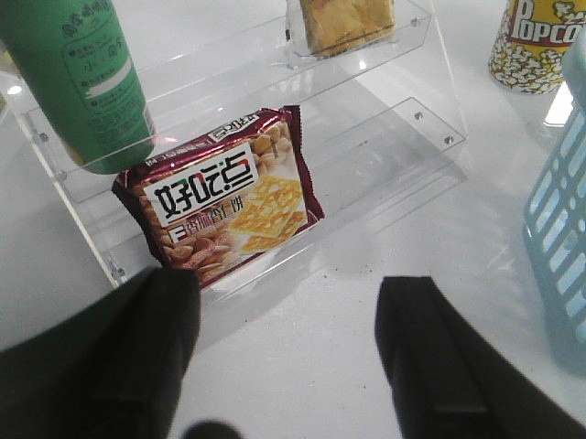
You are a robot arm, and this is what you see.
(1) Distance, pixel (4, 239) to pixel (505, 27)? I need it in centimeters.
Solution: roughly 55.8 cm
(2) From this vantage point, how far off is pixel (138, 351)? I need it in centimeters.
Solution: roughly 8.4 cm
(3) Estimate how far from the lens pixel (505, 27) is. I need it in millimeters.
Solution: roughly 503 mm
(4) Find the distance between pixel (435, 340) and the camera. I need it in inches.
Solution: roughly 3.4 in
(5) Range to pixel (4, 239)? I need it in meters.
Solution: roughly 0.417 m
